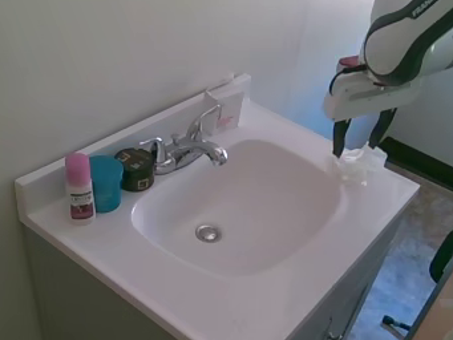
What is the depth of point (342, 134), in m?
0.97
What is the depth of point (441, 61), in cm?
75.4
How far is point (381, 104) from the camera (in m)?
0.95
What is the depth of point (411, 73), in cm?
73.2
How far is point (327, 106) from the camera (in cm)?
91.4
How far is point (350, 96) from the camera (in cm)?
90.0
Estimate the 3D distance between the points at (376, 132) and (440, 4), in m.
0.38
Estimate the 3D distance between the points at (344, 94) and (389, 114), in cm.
15.1
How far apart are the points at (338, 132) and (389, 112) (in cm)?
10.8
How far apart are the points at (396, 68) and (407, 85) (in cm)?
23.9
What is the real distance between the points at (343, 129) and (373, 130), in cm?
10.5
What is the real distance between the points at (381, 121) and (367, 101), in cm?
9.3
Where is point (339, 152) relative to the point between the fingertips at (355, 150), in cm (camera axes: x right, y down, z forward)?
-3.9, 0.8, -3.4
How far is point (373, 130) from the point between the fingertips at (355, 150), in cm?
5.3
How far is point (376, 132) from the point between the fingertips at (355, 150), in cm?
5.3
